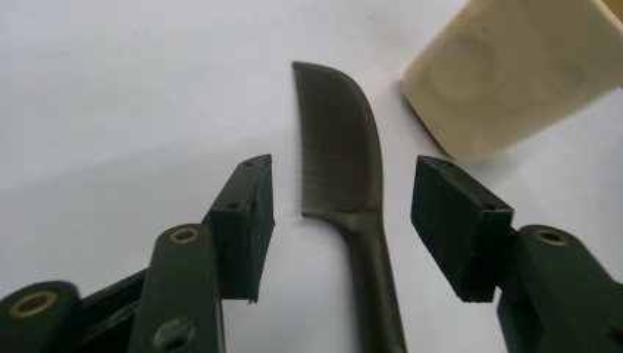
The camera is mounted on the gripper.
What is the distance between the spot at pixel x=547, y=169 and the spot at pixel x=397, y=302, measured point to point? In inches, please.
They're about 8.2 in apart.
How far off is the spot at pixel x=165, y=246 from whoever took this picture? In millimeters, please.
It's roughly 67 mm from the lens.
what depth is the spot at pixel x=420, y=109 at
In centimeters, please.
The depth is 21.6 cm.
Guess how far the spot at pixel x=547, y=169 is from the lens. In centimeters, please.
Depth: 27.3 cm.
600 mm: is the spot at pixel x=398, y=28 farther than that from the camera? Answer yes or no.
No
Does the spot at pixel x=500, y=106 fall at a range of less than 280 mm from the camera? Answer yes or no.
Yes
